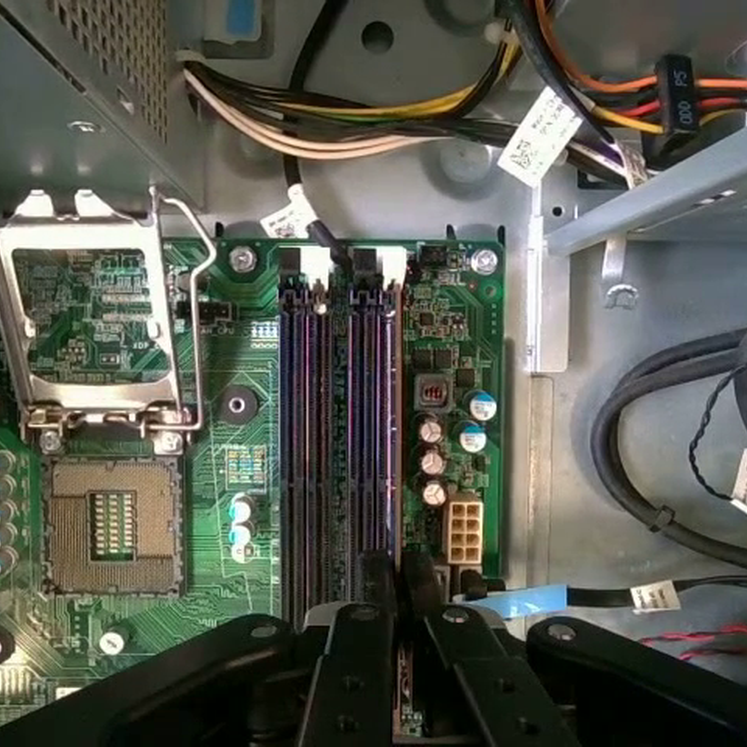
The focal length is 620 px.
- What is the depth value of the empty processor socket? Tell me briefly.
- It's roughly 19 centimetres from the lens.
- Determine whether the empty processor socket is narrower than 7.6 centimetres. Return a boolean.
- True
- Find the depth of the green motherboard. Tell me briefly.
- Estimated at 19 centimetres.
